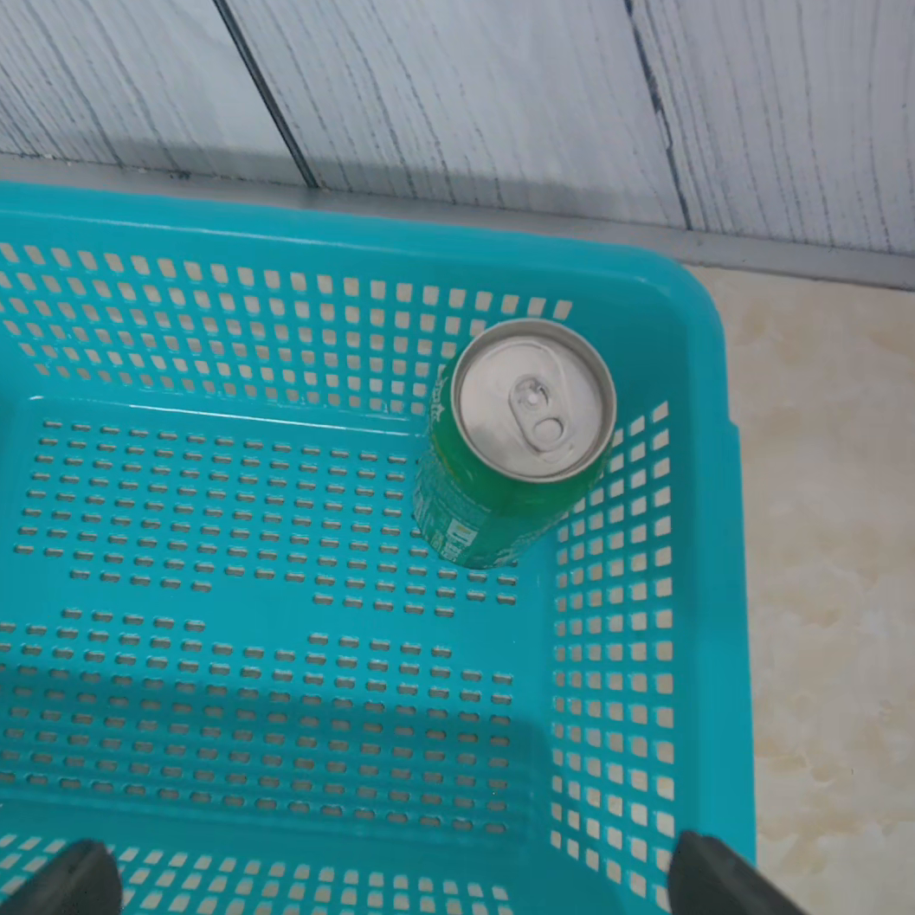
**Question:** How far should I advance the hand so its fingertips are level with the teal basket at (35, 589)?
**Answer:** 17.7 cm

**Question:** Tool tip moves 20 cm along its heading. Still short of the green can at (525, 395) afterwards?
**Answer:** No

**Question:** up or down in the picture so the gripper points at the green can
**Answer:** Up

**Question:** Tell me which way, left or right, the TCP should go for the teal basket.
**Answer:** Left

**Question:** need to line the fingers up with the green can, which way, left or right?
**Answer:** Right

